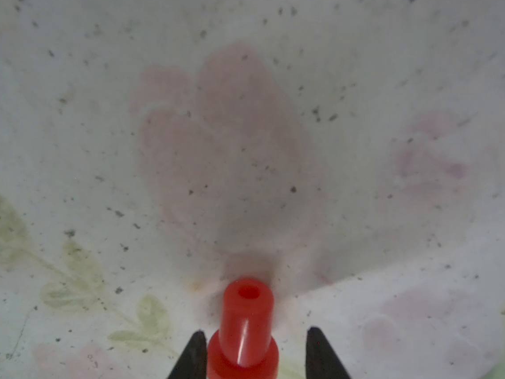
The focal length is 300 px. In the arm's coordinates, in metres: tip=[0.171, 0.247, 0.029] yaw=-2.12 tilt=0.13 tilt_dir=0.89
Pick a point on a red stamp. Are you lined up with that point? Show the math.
Red stamp: at (244, 344)
Spot straight below the gripper: (255, 345)
Error right in the image ≈ -0.004 m
Error up in the image ≈ 0.000 m
Image right, in the arm's axes = (cos(yaw), sin(yaw)) = (cos(-2.12), sin(-2.12)) = (-0.522, -0.853)
Image up, in the arm's axes = (-sin(yaw), cos(yaw)) = (0.853, -0.522)
Move = error right × image right + error up × image up = -0.004 × (-0.522, -0.853) + 0.000 × (0.853, -0.522) = (0.002, 0.003) m
Goal = tip + move = (0.171, 0.247) + (0.002, 0.003) = (0.173, 0.250) m
Distance to move = √(0.002² + 0.003²) = 0.004 m
Lined up (within 0.02 m)? 0.004 < 0.02, so yes
